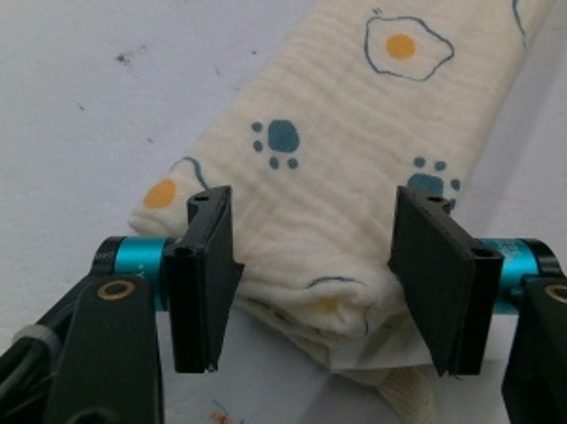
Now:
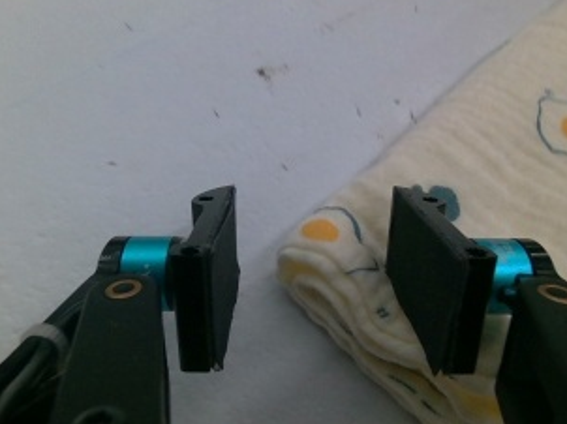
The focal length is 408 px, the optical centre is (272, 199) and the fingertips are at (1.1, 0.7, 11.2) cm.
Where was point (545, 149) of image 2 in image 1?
[372, 71]
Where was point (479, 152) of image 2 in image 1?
[313, 83]
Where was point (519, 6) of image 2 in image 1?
out of view
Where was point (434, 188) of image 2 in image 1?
[273, 122]
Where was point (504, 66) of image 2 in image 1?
out of view
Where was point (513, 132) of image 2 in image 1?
[344, 58]
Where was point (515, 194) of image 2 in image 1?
[347, 119]
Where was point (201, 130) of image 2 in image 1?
[68, 126]
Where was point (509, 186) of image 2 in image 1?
[342, 112]
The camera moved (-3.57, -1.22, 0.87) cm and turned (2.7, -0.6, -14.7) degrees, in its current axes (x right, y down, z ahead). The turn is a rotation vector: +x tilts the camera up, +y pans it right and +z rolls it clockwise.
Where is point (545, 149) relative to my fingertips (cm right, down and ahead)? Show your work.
Same point in image 1: (372, 71)
Lens distortion: small
Corrected for the turn = (372, 71) rotated by (-2.7, 0.6, 14.7) degrees = (402, 121)
Parallax in x = 402 - 545 = -143 px
Pixels from centre = 402 - 272 = 130 px
Depth = (focal length · move right - pixels from centre · move ahead) / parallax = (408 · (-3.57) - 130 · 0.87) / (-143) = (-1456.56 - 113.1) / (-143) = -1569.66 / (-143) = 11.0 cm
Right of the camera = (x - centre x) · depth / focal length = (545 - 272) · 11.0 / 408 = 7.4 cm
Down from the camera = (y - centre y) · depth / focal length = (149 - 199) · 11.0 / 408 = -1.3 cm
Offset = (right, down, depth) - fingertips = (7.4, -1.3, 11.0) - (1.1, 0.7, 11.2) = (6.3, -2.0, -0.2) cm
Would closing now pinch that exact spot? no
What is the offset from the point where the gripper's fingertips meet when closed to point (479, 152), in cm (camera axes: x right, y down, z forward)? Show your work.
Same point in image 1: (313, 83)
Lens distortion: small
Corrected for the turn = (313, 83) rotated by (-2.7, 0.6, 14.7) degrees = (342, 118)
Parallax in x = 342 - 479 = -137 px
Pixels from centre = 342 - 272 = 70 px
Depth = (focal length · move right - pixels from centre · move ahead) / parallax = (408 · (-3.57) - 70 · 0.87) / (-137) = (-1456.56 - 60.9) / (-137) = -1517.46 / (-137) = 11.1 cm
Right of the camera = (x - centre x) · depth / focal length = (479 - 272) · 11.1 / 408 = 5.6 cm
Down from the camera = (y - centre y) · depth / focal length = (152 - 199) · 11.1 / 408 = -1.3 cm
Offset = (right, down, depth) - fingertips = (5.6, -1.3, 11.1) - (1.1, 0.7, 11.2) = (4.5, -2.0, -0.1) cm
Would closing now pinch that exact spot? no
